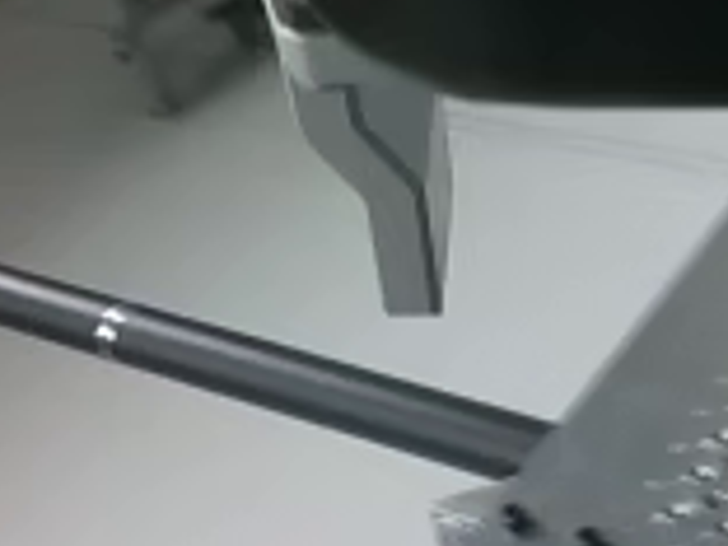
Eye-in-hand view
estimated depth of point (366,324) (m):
1.8
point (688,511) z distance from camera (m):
0.5
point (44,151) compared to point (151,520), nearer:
point (151,520)
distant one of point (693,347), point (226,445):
point (226,445)
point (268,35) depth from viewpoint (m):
2.4
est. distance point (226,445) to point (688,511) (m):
1.2
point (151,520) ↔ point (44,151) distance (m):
0.9
